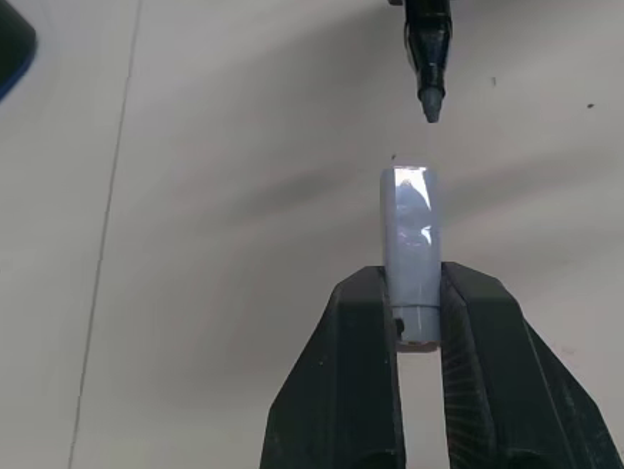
The point at (469, 453) has a depth from the camera of 7 centimetres.
The point at (103, 352) sits 22 centimetres from the camera.
Checking the point at (142, 208) against the point at (494, 431), the one with less depth is the point at (494, 431).
